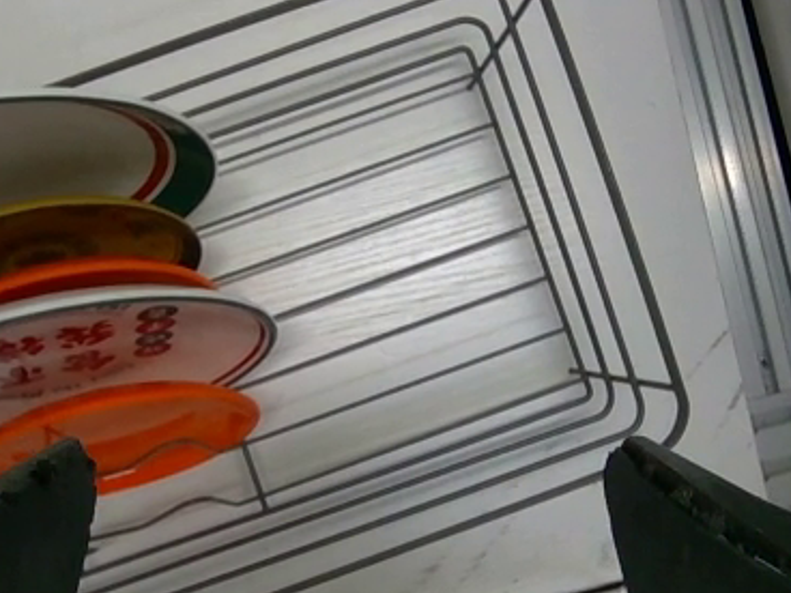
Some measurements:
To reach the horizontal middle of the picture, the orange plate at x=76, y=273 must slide right.
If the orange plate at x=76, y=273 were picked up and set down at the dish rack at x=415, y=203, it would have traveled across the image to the right.
